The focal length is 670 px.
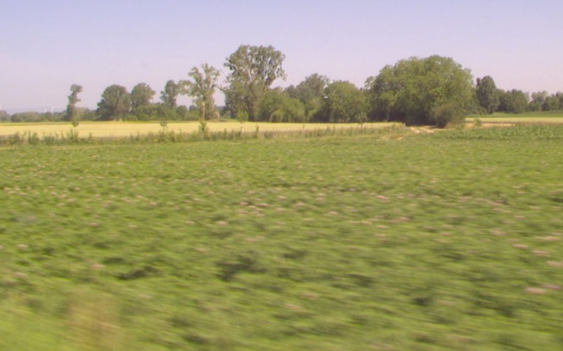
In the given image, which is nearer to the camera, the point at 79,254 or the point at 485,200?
the point at 79,254

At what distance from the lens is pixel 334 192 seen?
16.6 meters

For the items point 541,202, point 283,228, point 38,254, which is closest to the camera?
point 38,254

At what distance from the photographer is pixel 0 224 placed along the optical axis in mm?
11176

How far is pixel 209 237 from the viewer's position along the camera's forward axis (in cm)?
970

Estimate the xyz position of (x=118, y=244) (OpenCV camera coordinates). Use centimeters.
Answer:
(-210, 85, 923)

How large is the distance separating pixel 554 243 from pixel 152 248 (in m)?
5.17

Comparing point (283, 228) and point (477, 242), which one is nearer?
point (477, 242)

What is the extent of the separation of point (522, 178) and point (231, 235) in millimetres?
12243

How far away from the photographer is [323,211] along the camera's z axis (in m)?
12.6

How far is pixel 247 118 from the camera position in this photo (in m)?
79.1

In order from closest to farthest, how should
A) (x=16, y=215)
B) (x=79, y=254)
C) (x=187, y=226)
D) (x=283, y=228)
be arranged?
1. (x=79, y=254)
2. (x=283, y=228)
3. (x=187, y=226)
4. (x=16, y=215)

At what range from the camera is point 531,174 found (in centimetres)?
2071

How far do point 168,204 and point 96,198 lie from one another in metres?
2.30

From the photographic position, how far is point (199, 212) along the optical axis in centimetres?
1252

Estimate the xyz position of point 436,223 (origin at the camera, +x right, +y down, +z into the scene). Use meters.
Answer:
(2.56, 0.76, 10.91)

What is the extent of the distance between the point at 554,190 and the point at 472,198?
102 inches

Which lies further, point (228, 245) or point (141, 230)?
point (141, 230)

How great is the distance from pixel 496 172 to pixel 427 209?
9478mm

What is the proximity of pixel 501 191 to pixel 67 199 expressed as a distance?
9960 millimetres

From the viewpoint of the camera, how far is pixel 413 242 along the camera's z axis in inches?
365

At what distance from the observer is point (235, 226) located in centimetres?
1008

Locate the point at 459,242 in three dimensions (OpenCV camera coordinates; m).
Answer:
(2.34, 0.84, 8.65)
